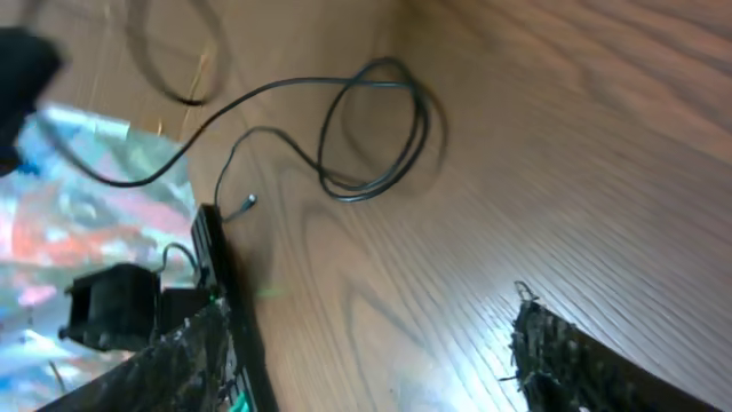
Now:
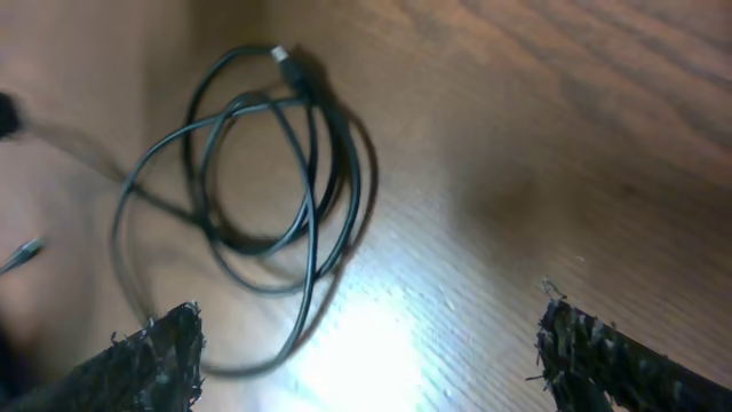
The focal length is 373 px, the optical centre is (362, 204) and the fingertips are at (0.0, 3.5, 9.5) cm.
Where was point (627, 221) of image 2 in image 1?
[616, 182]
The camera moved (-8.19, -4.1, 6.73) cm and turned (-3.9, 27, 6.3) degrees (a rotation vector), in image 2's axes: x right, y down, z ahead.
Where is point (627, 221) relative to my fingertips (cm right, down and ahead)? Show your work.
Same point in image 1: (616, 182)
Lens distortion: small
Without the rotation = (616, 182) rotated by (3.9, -27, -6.3) degrees = (406, 147)
Shift in x = 406 - 627 = -221 px
Pixels from centre = 406 - 362 = 44 px
Depth = (focal length × move right - pixels from centre × move ahead) / shift = (373 × (-8.19) - 44 × 6.73) / (-221) = (-3054.87 - 296.12) / (-221) = -3350.99 / (-221) = 15.2 cm
Right of the camera = (x - centre x) × depth / focal length = (627 - 362) × 15.2 / 373 = 10.8 cm
Down from the camera = (y - centre y) × depth / focal length = (221 - 204) × 15.2 / 373 = 0.7 cm
From the fingertips = (right, down, depth) - fingertips = (10.8, 0.7, 15.2) - (0.0, 3.5, 9.5) = (10.8, -2.8, 5.7) cm
Between the fingers? no
